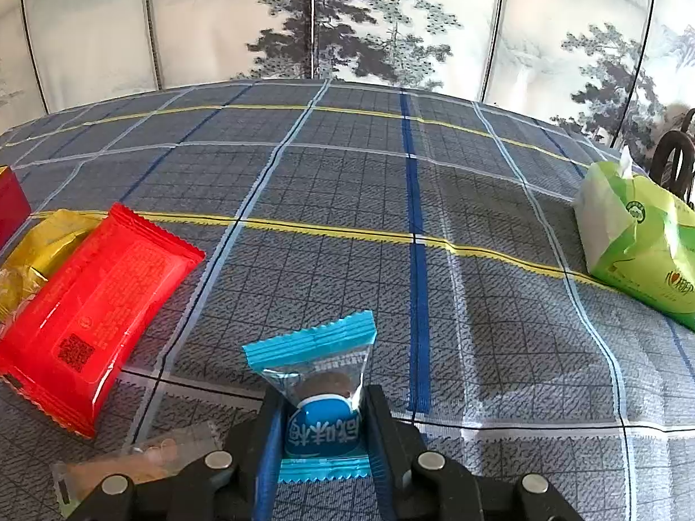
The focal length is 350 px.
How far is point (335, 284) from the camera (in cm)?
16.7
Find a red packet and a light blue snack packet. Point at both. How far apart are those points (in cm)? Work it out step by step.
Red packet: pixel (64, 349), depth ~ 11.3 cm
Light blue snack packet: pixel (318, 367), depth ~ 10.9 cm
Offset in the image plane ~ 10.5 cm
Depth offset = 11.3 - 10.9 = 0.4 cm
Straight-line distance = sqrt(offset in the image plane**2 + depth offset**2) = sqrt(10.5**2 + 0.4**2) = 10.5 cm
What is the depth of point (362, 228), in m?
0.196
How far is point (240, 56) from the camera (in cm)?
76.1
